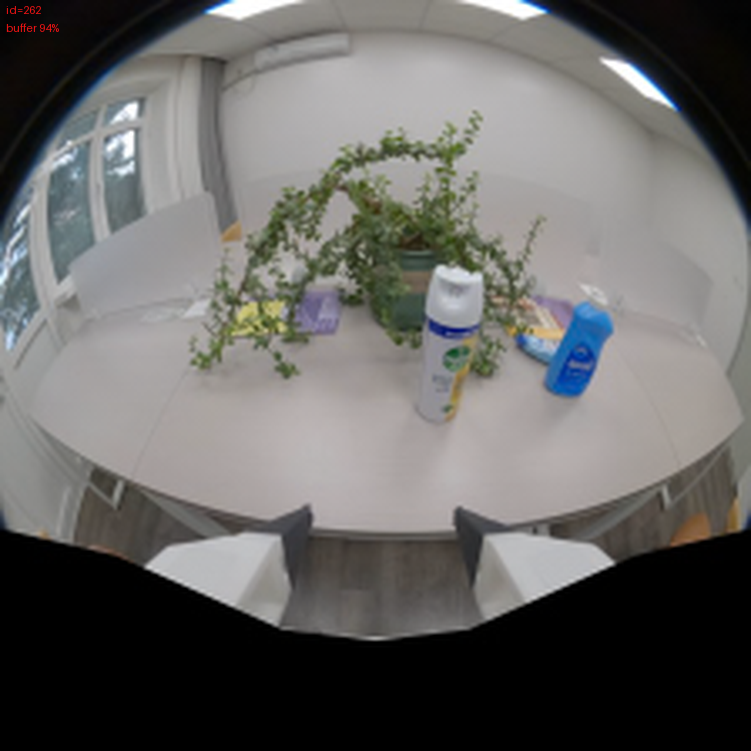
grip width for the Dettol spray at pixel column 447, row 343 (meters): 0.057
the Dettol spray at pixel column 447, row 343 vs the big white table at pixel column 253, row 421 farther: big white table
